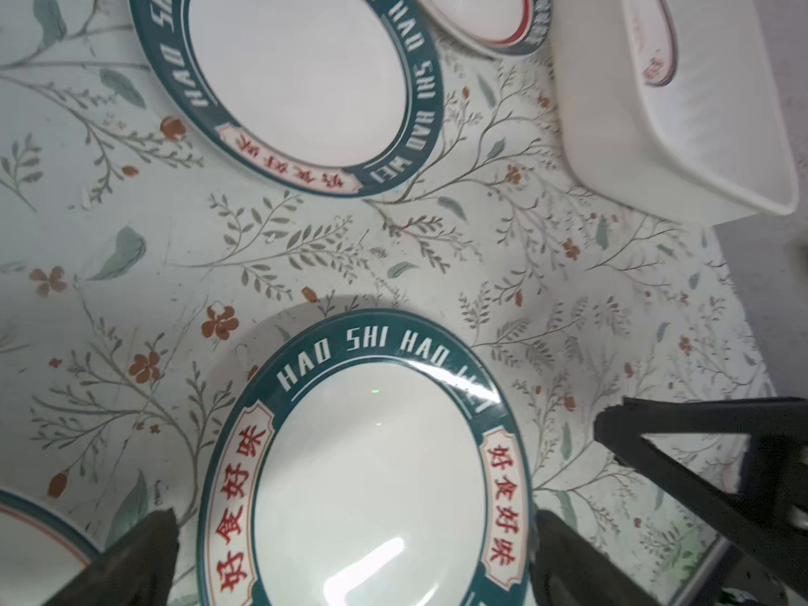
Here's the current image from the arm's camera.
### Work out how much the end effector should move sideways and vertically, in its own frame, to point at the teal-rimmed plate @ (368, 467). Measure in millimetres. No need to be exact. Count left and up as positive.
(-6, -66)

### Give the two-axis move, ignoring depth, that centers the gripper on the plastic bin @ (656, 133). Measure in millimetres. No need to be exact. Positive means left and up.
(-202, 80)

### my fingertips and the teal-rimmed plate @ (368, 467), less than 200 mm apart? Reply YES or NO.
YES.

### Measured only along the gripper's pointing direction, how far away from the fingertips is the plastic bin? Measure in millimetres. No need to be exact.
213

